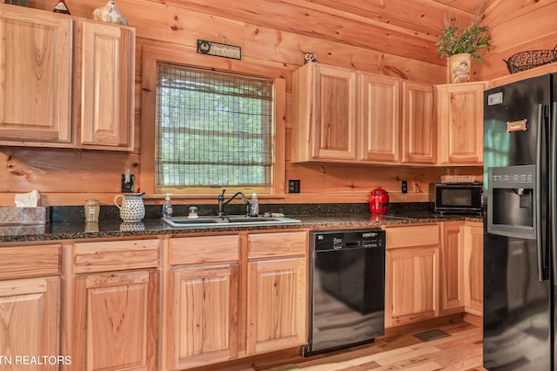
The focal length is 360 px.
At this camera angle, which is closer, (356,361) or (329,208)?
(356,361)

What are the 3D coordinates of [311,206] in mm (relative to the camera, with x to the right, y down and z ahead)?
(277, 175, 3041)

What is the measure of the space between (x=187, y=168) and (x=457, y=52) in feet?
8.67

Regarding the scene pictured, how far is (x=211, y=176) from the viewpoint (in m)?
2.73

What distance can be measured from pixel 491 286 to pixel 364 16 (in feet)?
8.13

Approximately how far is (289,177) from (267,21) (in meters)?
1.28

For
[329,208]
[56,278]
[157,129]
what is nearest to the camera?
[56,278]

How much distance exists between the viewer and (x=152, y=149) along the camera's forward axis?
253 centimetres

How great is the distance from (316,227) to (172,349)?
1.11 metres

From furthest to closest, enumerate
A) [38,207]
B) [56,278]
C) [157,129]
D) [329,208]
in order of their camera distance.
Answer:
[329,208], [157,129], [38,207], [56,278]

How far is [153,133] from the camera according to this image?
2.54m

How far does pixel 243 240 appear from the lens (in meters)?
2.18

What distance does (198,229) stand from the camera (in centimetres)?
206

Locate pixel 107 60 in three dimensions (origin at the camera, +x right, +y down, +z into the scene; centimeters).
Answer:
(-100, -73, 211)

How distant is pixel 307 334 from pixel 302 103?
1.68 meters

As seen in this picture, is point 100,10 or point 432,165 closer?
point 100,10

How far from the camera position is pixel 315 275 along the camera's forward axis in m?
2.33

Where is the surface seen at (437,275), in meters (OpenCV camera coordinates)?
(1.26, 0.71, 2.83)

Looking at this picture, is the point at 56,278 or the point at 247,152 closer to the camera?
the point at 56,278

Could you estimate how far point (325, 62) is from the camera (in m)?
3.13

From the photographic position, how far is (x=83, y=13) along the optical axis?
2.34 meters

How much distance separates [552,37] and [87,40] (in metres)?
3.69

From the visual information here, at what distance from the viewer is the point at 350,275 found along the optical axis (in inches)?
95.4
